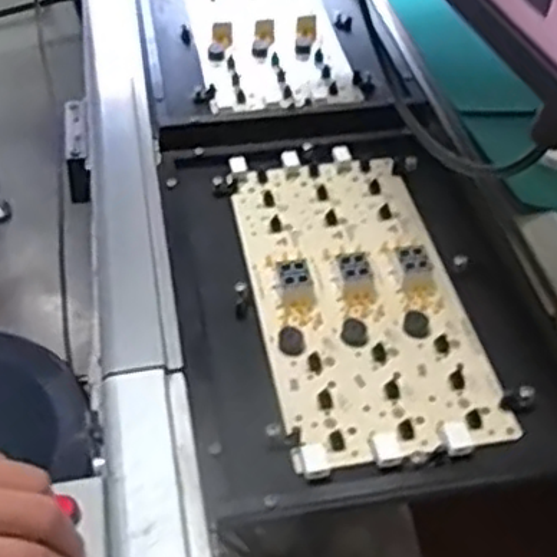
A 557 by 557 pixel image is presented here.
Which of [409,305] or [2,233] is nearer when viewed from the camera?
[409,305]

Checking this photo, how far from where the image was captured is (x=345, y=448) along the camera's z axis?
1.551 feet

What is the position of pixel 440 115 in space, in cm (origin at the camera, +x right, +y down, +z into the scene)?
(13.4, -13.6, 68.2)

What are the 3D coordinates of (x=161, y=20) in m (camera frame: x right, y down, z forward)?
(-0.117, -0.258, 0.811)

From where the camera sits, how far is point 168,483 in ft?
1.49

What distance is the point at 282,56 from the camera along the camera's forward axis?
0.75 meters

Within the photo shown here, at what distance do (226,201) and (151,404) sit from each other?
0.616ft

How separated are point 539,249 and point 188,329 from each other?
0.25 metres

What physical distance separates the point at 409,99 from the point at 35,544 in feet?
1.57

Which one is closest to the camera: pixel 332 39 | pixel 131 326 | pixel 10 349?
pixel 131 326

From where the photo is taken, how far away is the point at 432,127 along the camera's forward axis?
66.9cm

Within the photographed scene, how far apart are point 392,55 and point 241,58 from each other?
137 millimetres

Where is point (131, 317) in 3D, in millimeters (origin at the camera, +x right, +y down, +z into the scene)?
(-93, 24, 523)

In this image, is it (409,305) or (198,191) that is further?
(198,191)

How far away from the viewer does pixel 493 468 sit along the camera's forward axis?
18.35 inches

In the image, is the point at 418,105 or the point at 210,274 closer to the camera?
the point at 210,274

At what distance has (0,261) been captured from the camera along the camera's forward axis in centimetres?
161.8

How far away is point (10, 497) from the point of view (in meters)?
0.36

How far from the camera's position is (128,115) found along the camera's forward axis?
0.67 metres

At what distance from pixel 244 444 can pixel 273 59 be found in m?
0.40

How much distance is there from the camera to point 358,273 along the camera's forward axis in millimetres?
547

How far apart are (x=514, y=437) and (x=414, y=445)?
0.203 ft

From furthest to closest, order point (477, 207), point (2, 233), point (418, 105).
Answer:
point (2, 233), point (418, 105), point (477, 207)
